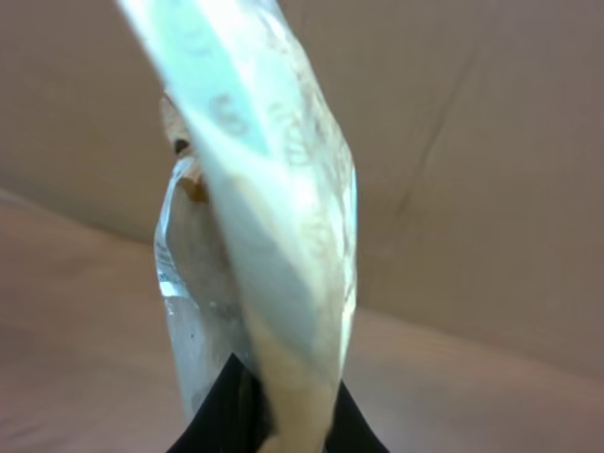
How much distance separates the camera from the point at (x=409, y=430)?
It's roughly 0.443 metres from the lens.
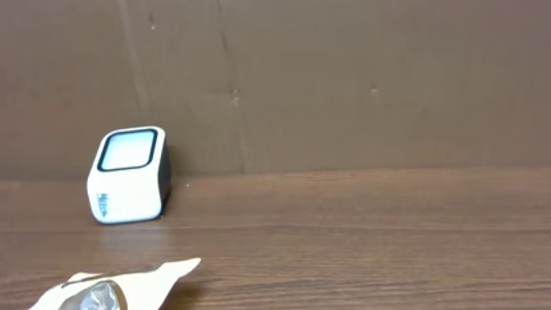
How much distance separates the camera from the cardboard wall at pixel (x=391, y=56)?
It's roughly 0.556 metres from the lens.
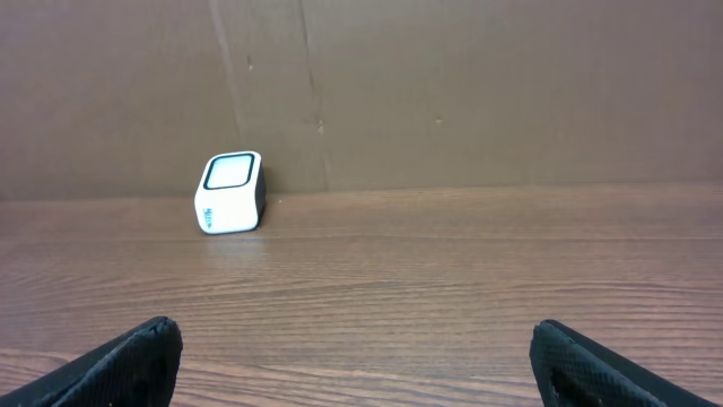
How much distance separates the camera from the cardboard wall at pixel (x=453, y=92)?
It's roughly 0.547 metres from the lens.
